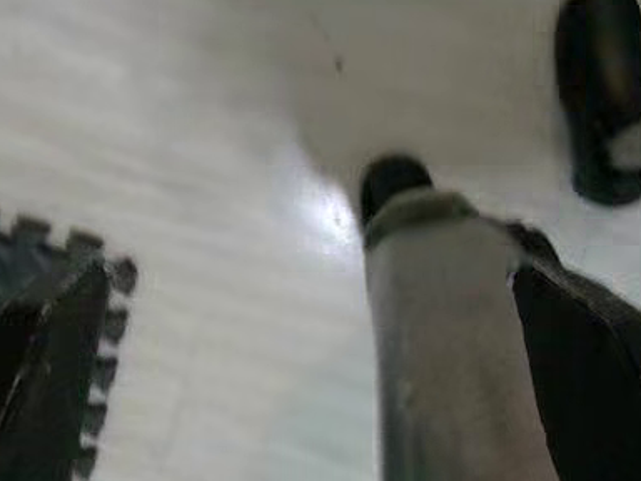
What's the spatial distance between the surface at column 25, row 2 and the surface at column 116, row 161? Use inches. Reply in plain English.
The segment joining the surface at column 25, row 2 and the surface at column 116, row 161 has a length of 5.9 inches.
Depth to the surface at column 25, row 2, please. Use inches. Reply in plain English.
From the lens, the surface at column 25, row 2 is about 21.0 inches away.
Find the depth of the surface at column 116, row 161. Use inches. Reply in plain English.
In this image, the depth of the surface at column 116, row 161 is roughly 22.4 inches.
Please report the distance between the lens and the surface at column 186, row 274. Use inches. Reply in plain English.
From the lens, the surface at column 186, row 274 is about 23.4 inches away.
What's the range from the camera to the surface at column 227, row 67? Use inches. Reply in plain English.
Looking through the camera, the surface at column 227, row 67 is about 21.9 inches away.
What's the depth to the surface at column 351, row 137? Use inches. Reply in plain English.
The camera sees the surface at column 351, row 137 at a depth of 22.7 inches.
